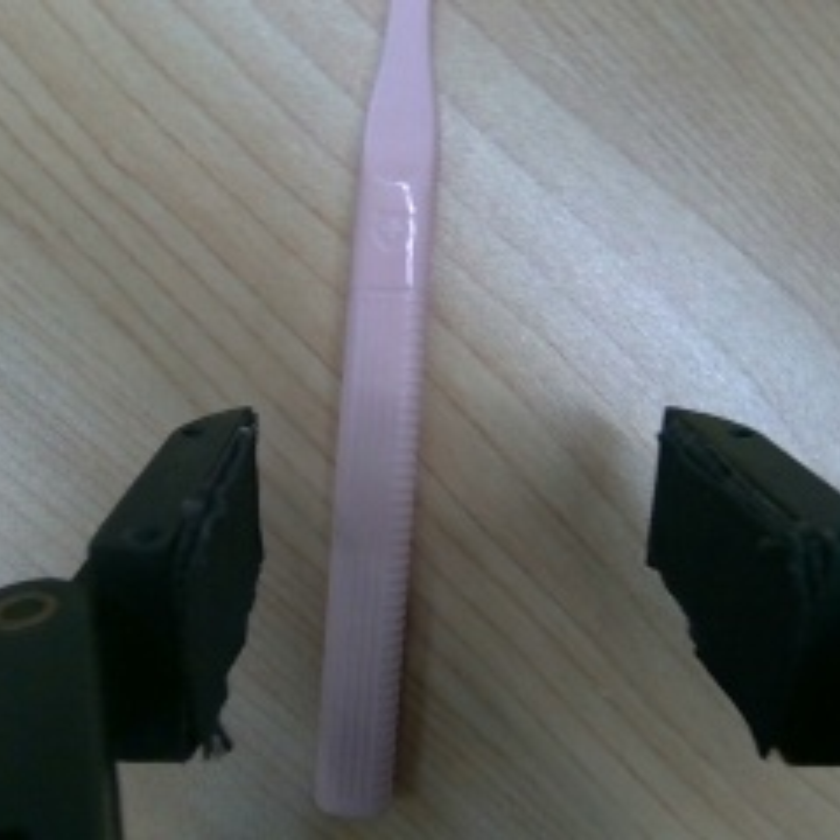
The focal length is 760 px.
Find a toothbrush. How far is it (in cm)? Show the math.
Position in the image: (379, 386)
Endpoints: (340, 405), (417, 411)
Span in pixels = sqrt((417 - 340)^2 + (411 - 405)^2) = 77 px
Physical span ≈ 1.2 cm
Depth = focal length * physical span / span in pixels = 760 * 1.2 / 77 = 11.8 cm
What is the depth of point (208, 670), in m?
0.074
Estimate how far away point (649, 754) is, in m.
0.125
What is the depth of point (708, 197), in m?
0.120
